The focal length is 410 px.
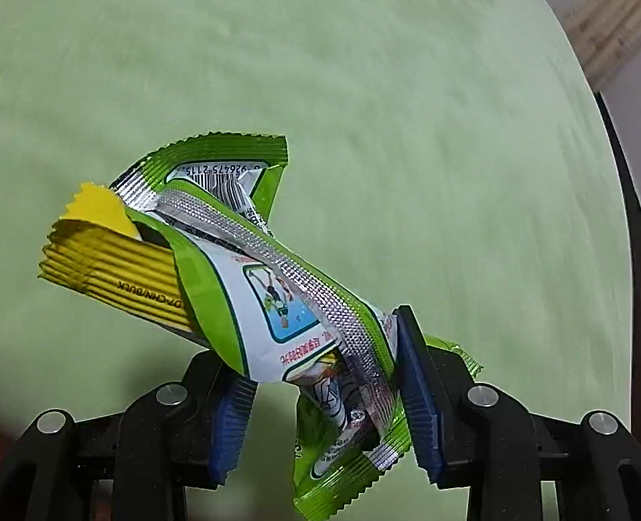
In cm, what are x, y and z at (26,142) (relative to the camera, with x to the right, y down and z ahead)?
(-19.8, -7.3, 21.7)

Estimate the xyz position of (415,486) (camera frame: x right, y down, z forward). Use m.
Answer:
(0.055, 0.135, 0.214)

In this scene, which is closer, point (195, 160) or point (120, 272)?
point (120, 272)

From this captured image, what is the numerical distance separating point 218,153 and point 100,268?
4.5cm

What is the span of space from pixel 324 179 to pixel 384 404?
0.676 feet

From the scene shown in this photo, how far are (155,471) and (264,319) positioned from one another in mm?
40

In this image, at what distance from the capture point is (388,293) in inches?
10.39

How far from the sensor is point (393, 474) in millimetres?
214

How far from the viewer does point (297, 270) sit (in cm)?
9.6

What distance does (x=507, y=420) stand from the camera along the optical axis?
0.235 feet

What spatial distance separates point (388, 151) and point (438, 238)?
0.278ft

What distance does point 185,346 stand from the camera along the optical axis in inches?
8.22

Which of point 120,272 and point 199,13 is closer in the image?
point 120,272

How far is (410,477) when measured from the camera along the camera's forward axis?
21.6 cm

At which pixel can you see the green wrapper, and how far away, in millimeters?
(260,294), 88 millimeters

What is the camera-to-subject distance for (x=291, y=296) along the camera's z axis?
3.63 inches

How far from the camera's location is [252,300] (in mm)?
86

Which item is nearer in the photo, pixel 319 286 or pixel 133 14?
pixel 319 286
